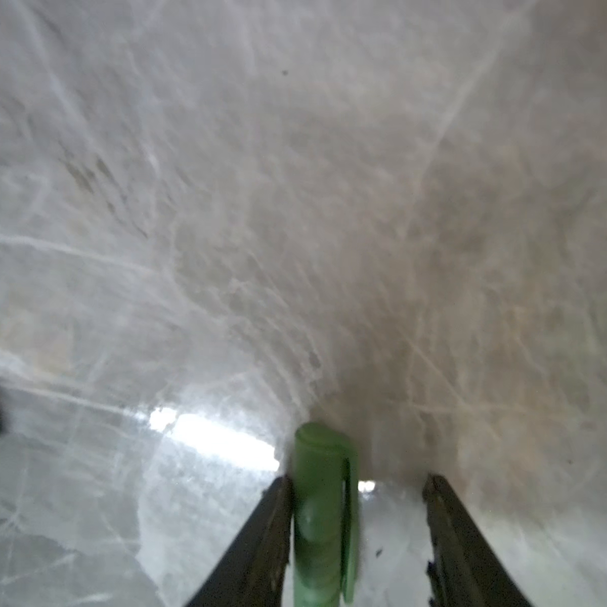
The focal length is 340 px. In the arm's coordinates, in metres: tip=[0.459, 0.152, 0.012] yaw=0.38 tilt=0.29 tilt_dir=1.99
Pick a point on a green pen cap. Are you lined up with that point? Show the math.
Green pen cap: pixel (324, 505)
Going straight down, the gripper lands at: (357, 497)
Gap right in the picture ≈ -0.008 m
Gap up in the picture ≈ 0.001 m
Picture right, in the arm's axes = (cos(yaw), sin(yaw)) = (cos(0.38), sin(0.38)) = (0.929, 0.371)
Picture up, in the arm's axes = (-sin(yaw), cos(yaw)) = (-0.371, 0.929)
Move = gap right × picture right + gap up × picture up = -0.008 × (0.929, 0.371) + 0.001 × (-0.371, 0.929) = (-0.008, -0.002) m
New position = tip + move = (0.459, 0.152) + (-0.008, -0.002) = (0.451, 0.150) m
Distance to move = √((-0.008)² + (-0.002)²) = 0.008 m
Lined up (within 0.02 m)? 0.008 < 0.02, so yes
